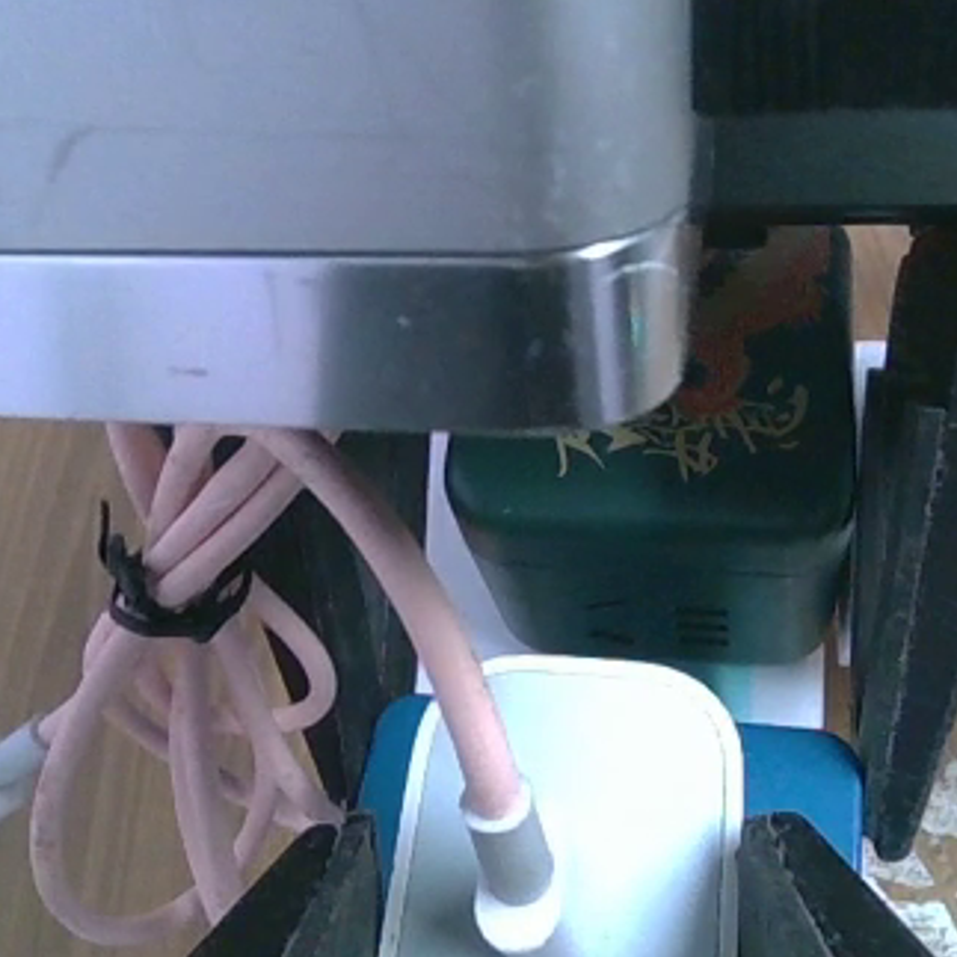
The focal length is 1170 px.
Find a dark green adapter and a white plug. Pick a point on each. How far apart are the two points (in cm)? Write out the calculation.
Dark green adapter: at (644, 511), depth ≈ 15.3 cm
White plug: at (555, 943), depth ≈ 8.0 cm
Difference in the image plane ≈ 3.0 cm
Depth difference = 15.3 - 8.0 = 7.3 cm
Total distance = √(difference in the image plane² + depth difference²) = √(3.0² + 7.3²) = 7.9 cm
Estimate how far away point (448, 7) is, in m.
0.047
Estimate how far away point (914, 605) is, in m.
0.120
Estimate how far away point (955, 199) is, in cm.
10.1
